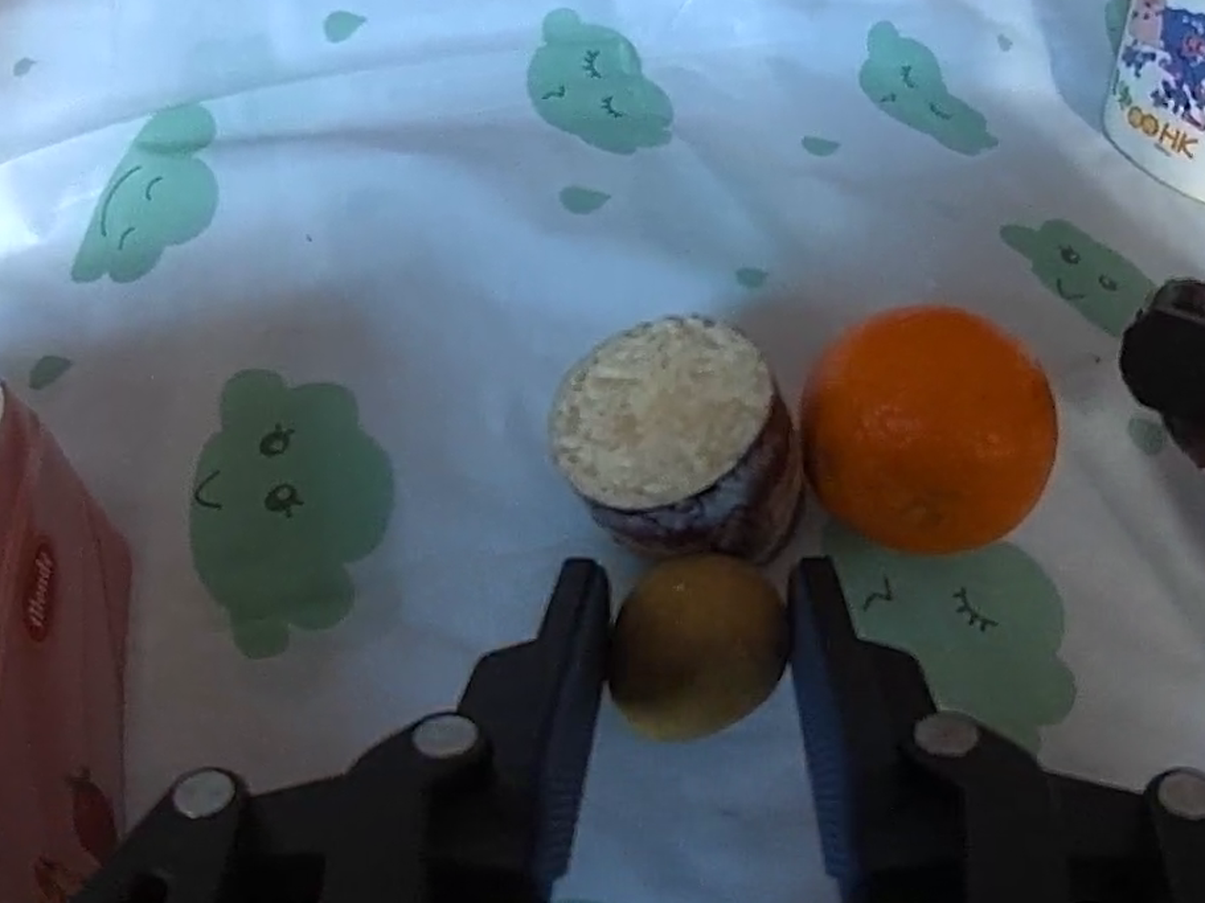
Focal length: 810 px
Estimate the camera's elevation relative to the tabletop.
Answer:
It's 12.9 cm up.
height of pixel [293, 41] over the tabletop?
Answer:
Its height is 2.4 cm.
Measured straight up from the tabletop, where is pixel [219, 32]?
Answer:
Its height is 3.1 cm.
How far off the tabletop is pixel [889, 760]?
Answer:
Its height is 4.9 cm.
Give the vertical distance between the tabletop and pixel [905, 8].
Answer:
It's 2.2 cm up.
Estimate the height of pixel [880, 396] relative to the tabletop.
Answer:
Its height is 3.5 cm.
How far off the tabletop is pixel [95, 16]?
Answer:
It's 4.5 cm up.
